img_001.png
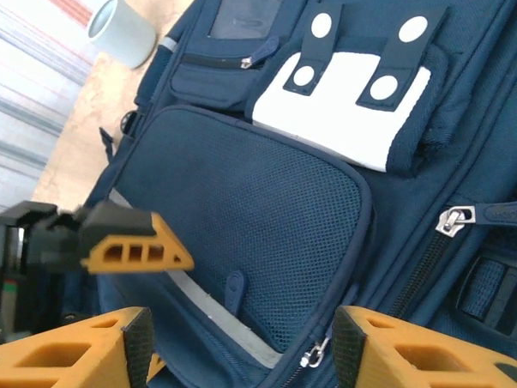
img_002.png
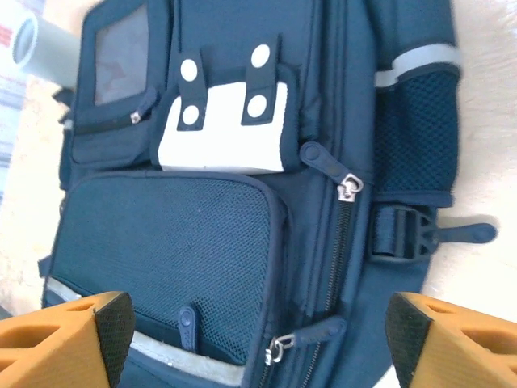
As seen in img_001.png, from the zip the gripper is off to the left.
